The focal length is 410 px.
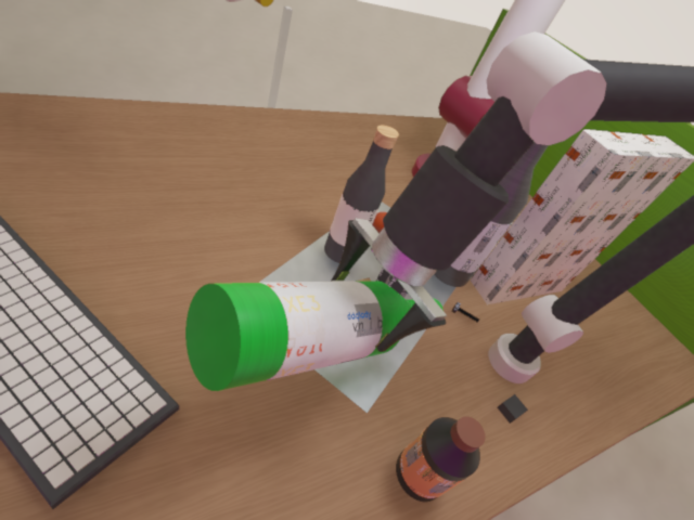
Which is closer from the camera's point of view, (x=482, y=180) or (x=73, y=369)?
(x=482, y=180)

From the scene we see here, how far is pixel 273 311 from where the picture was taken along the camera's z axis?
0.965ft

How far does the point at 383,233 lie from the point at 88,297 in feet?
1.304

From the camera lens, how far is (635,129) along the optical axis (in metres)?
0.827

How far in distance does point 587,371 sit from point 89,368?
71.3cm

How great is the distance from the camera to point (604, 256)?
2.988 ft

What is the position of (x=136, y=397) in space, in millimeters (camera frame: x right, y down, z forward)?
(-224, 146, 439)

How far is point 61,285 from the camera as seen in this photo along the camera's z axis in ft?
1.648

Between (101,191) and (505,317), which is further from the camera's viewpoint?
(505,317)

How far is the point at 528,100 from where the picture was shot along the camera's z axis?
0.268 meters

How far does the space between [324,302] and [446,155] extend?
0.483 ft

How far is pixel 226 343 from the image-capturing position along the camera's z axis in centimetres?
28.0

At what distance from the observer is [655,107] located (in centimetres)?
29.9

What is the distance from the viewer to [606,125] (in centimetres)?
87.4

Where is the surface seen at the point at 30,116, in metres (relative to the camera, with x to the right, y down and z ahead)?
(-0.550, -0.250, 0.719)

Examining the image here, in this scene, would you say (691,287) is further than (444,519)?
Yes

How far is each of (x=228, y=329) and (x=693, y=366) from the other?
2.896 feet

